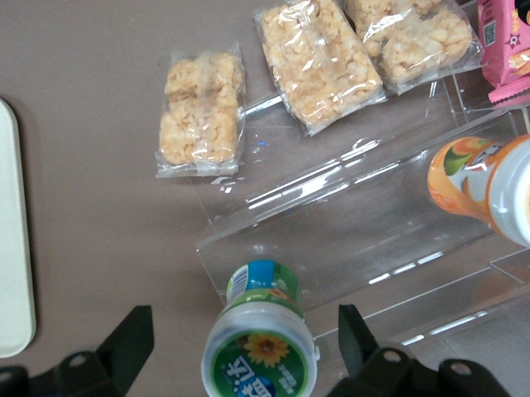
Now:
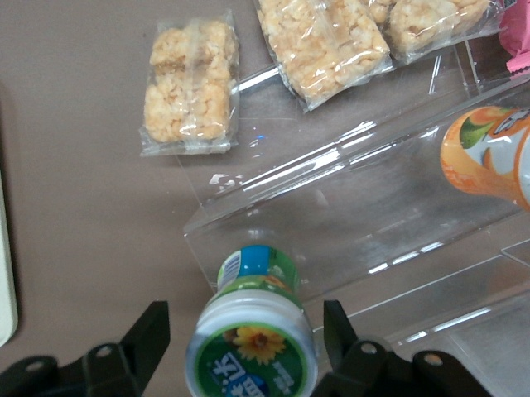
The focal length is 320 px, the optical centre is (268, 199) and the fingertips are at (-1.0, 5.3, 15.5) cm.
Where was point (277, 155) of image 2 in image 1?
[281, 175]
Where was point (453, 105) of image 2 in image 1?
[441, 132]
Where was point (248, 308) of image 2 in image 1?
[256, 318]
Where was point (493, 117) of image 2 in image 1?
[471, 148]
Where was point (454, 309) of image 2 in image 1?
[448, 317]
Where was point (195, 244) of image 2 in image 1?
[206, 259]
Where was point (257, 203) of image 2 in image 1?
[262, 222]
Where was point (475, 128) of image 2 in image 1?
[457, 158]
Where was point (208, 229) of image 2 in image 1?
[217, 245]
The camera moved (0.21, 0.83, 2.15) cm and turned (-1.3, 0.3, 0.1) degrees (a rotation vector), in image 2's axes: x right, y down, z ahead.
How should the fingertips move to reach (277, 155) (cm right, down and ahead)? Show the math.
Same point in image 1: (281, 175)
Lens distortion: small, but there's too little parallax to triangulate reliably
Depth by eye: about 28.1 cm
Right of the camera = (x - centre x) * depth / focal length = (277 - 268) * 28.1 / 320 = 0.8 cm
Down from the camera = (y - centre y) * depth / focal length = (155 - 199) * 28.1 / 320 = -3.9 cm
Offset = (right, down, depth) - fingertips = (0.8, -3.9, 28.1) - (-1.0, 5.3, 15.5) = (1.8, -9.2, 12.6) cm
Would closing now pinch that exact spot? no
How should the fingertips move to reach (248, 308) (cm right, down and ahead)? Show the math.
Same point in image 1: (256, 318)
Lens distortion: small
With the camera's turn undone = (256, 318) rotated by (1.3, -0.3, -0.1) degrees = (255, 310)
Disparity in x = 255 - 248 = 7 px, too small to triangulate
Depth by eye: about 12.5 cm
Right of the camera = (x - centre x) * depth / focal length = (248 - 268) * 12.5 / 320 = -0.8 cm
Down from the camera = (y - centre y) * depth / focal length = (308 - 199) * 12.5 / 320 = 4.3 cm
Offset = (right, down, depth) - fingertips = (-0.8, 4.3, 12.5) - (-1.0, 5.3, 15.5) = (0.2, -1.0, -3.0) cm
Would closing now pinch that exact spot? maybe
